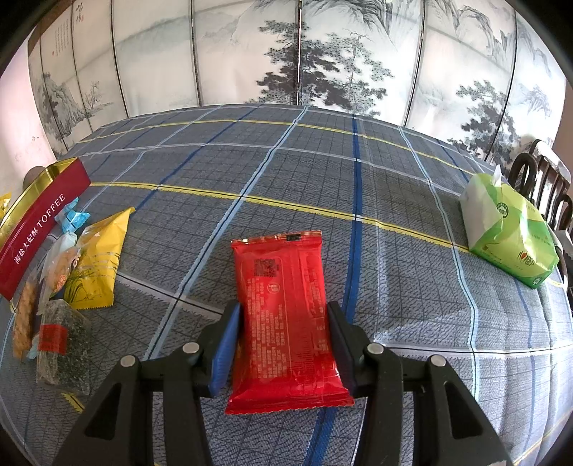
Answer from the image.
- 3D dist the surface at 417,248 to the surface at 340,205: 7.8 cm.
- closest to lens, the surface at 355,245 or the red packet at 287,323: The red packet at 287,323.
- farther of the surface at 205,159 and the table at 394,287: The surface at 205,159.
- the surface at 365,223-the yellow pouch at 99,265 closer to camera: The yellow pouch at 99,265.
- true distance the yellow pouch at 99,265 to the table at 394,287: 21.9 cm.
